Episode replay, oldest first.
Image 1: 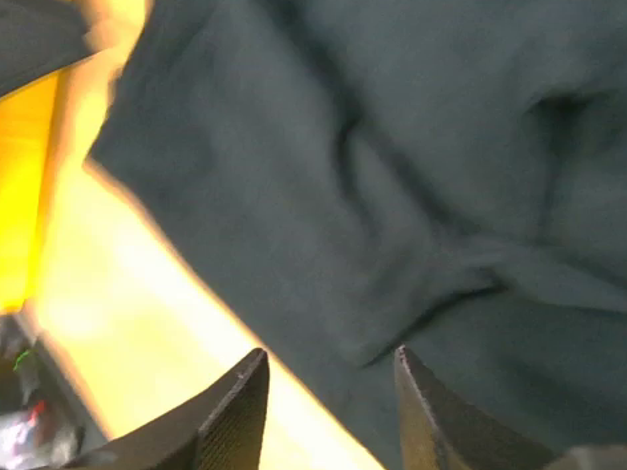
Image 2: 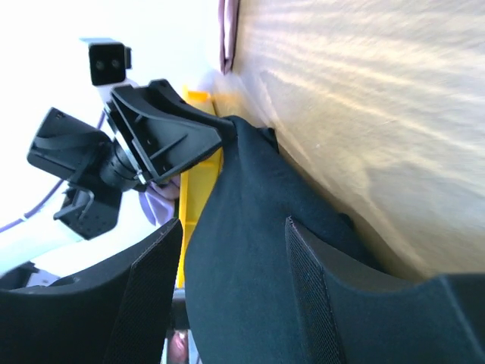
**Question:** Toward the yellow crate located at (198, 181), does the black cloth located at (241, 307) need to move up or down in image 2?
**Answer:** Up

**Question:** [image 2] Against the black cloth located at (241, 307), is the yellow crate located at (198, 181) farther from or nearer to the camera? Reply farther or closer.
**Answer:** Farther

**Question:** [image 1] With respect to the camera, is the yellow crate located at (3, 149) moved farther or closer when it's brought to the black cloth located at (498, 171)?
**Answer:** Closer

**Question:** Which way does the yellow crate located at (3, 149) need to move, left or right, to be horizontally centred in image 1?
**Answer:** Right

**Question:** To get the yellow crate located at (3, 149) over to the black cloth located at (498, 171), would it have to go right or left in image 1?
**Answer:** Right

